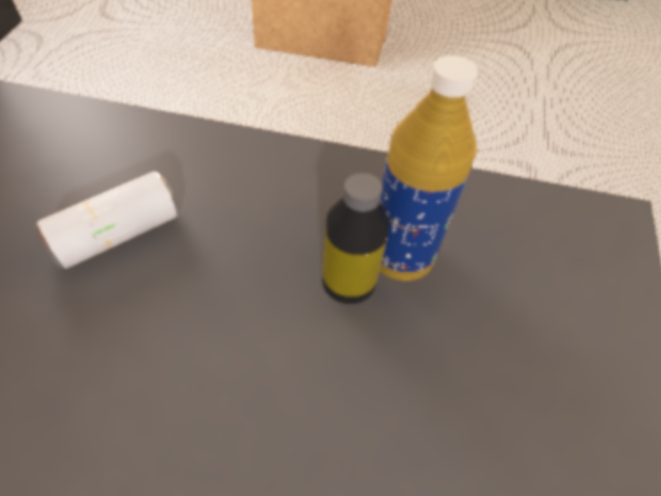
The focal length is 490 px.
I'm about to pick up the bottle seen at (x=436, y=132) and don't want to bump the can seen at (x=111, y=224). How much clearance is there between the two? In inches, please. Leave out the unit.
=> 8.2
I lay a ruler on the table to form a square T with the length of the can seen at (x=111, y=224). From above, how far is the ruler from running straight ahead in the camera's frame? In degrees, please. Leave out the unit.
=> 37
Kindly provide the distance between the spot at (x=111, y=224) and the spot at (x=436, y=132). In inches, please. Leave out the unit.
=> 12.6
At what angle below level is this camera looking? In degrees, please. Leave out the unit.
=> 52
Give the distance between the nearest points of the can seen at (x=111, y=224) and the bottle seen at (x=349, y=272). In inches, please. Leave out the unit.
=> 6.6
